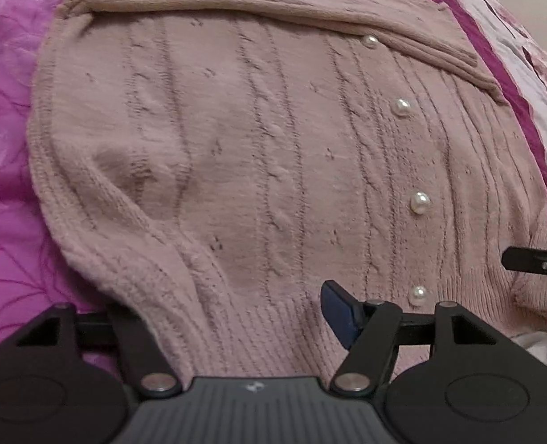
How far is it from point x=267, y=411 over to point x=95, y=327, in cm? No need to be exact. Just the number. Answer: 6
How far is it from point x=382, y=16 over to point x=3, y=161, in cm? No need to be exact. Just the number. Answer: 29
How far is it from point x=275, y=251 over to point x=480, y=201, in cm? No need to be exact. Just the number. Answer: 19
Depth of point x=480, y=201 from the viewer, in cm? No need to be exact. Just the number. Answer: 23
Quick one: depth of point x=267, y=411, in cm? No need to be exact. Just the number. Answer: 5
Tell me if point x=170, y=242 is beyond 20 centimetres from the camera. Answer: No.
